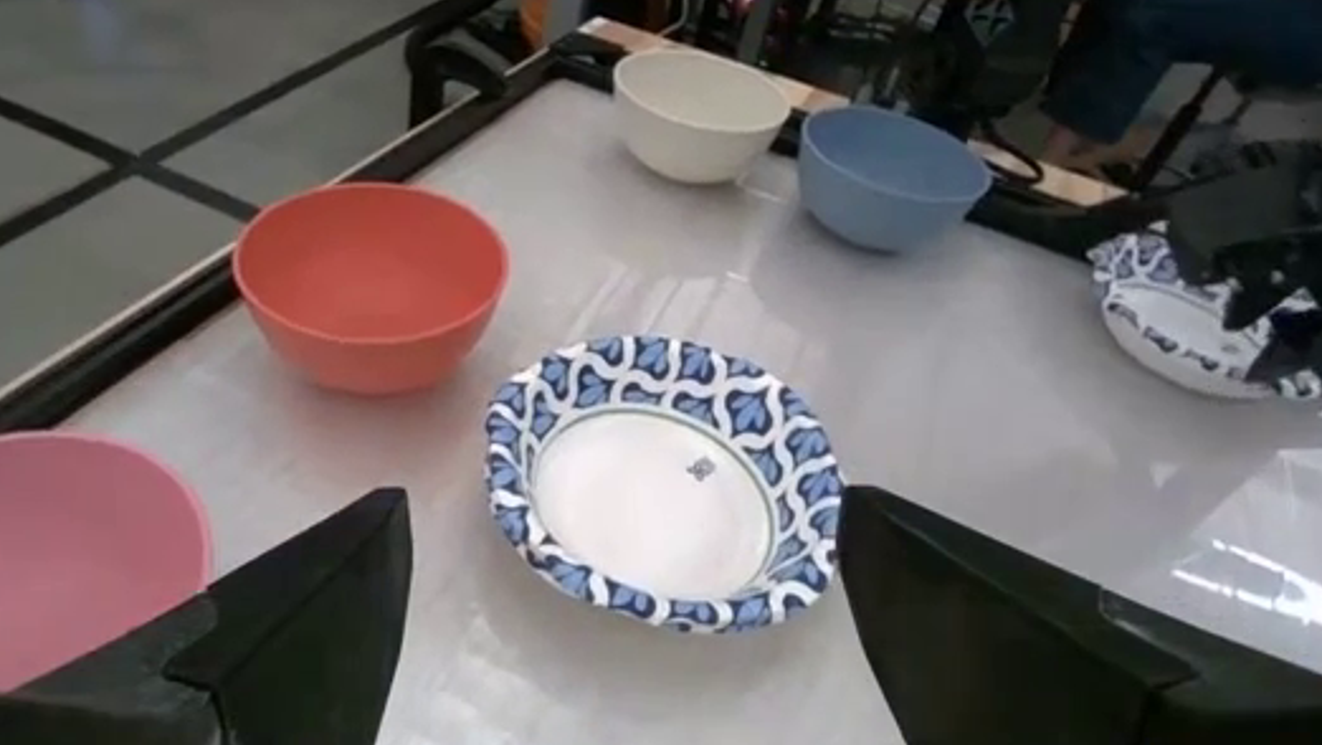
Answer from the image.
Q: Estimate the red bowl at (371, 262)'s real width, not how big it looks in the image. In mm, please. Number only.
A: 147
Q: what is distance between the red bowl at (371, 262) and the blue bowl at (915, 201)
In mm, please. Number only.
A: 405
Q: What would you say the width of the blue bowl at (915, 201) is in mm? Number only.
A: 131
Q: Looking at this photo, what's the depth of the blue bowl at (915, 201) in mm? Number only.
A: 615
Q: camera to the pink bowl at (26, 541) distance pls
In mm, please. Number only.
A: 344
